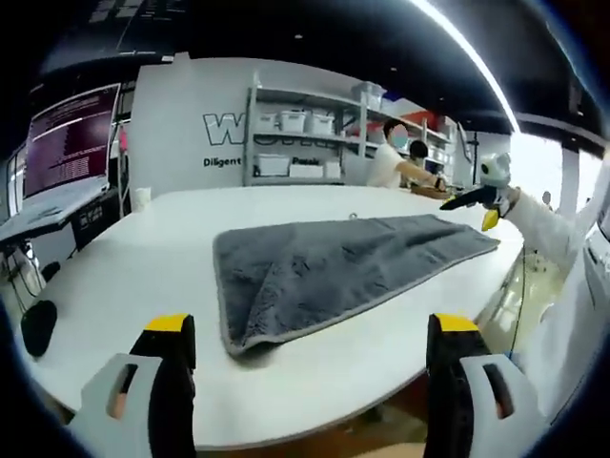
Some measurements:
Query: Looking at this photo, what's the depth of the grey towel at (334,272), in centimetres? Roughly is fine. Just the number.
Result: 27
Query: I need the actual distance from pixel (251,283) to pixel (384,385), not the on-screen one. Give it in centimetres. Roughly is fine. Just the number.
Result: 19
Query: How far is pixel (241,149) from me, looking through this camera, in centimetres? Roughly is fine. Just the number.
Result: 255
